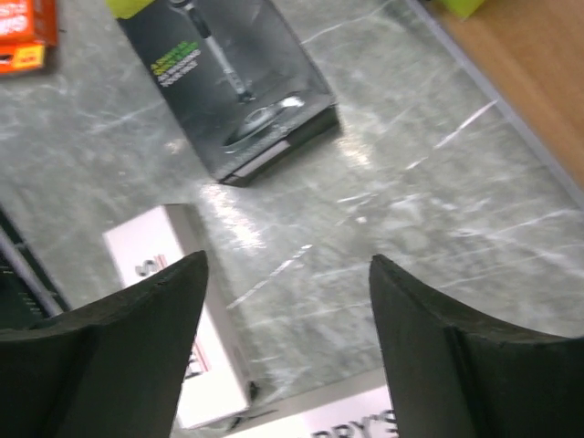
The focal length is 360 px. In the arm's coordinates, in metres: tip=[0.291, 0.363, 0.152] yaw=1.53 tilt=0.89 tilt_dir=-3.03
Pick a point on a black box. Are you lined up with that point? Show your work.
Black box: pixel (248, 98)
Where the gripper would land if lowered vertically: (324, 240)
Gap right in the image ≈ -0.044 m
Gap up in the image ≈ 0.096 m
Image right, in the arm's axes = (cos(yaw), sin(yaw)) = (cos(1.53), sin(1.53)) = (0.041, 0.999)
Image up, in the arm's axes = (-sin(yaw), cos(yaw)) = (-0.999, 0.041)
Move = gap right × image right + gap up × image up = -0.044 × (0.041, 0.999) + 0.096 × (-0.999, 0.041) = (-0.098, -0.040) m
Target = tip + move = (0.291, 0.363) + (-0.098, -0.040) = (0.193, 0.323) m
Length of the move = √((-0.098)² + (-0.040)²) = 0.106 m
Lined up (within 0.02 m)? 0.106 ≥ 0.02, so no
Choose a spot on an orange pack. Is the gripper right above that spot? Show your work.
Orange pack: pixel (29, 29)
Where the gripper would land if lowered vertically: (324, 240)
Gap right in the image ≈ -0.243 m
Gap up in the image ≈ 0.173 m
Image right, in the arm's axes = (cos(yaw), sin(yaw)) = (cos(1.53), sin(1.53)) = (0.041, 0.999)
Image up, in the arm's axes = (-sin(yaw), cos(yaw)) = (-0.999, 0.041)
Move = gap right × image right + gap up × image up = -0.243 × (0.041, 0.999) + 0.173 × (-0.999, 0.041) = (-0.183, -0.236) m
Target = tip + move = (0.291, 0.363) + (-0.183, -0.236) = (0.108, 0.127) m
Length of the move = √((-0.183)² + (-0.236)²) = 0.299 m
Lined up (within 0.02 m)? 0.299 ≥ 0.02, so no
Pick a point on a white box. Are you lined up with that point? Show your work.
White box: pixel (152, 241)
Where the gripper would land if lowered vertically: (324, 240)
Gap right in the image ≈ -0.127 m
Gap up in the image ≈ 0.000 m
Image right, in the arm's axes = (cos(yaw), sin(yaw)) = (cos(1.53), sin(1.53)) = (0.041, 0.999)
Image up, in the arm's axes = (-sin(yaw), cos(yaw)) = (-0.999, 0.041)
Move = gap right × image right + gap up × image up = -0.127 × (0.041, 0.999) + 0.000 × (-0.999, 0.041) = (-0.005, -0.127) m
Target = tip + move = (0.291, 0.363) + (-0.005, -0.127) = (0.286, 0.236) m
Length of the move = √((-0.005)² + (-0.127)²) = 0.127 m
Lined up (within 0.02 m)? 0.127 ≥ 0.02, so no
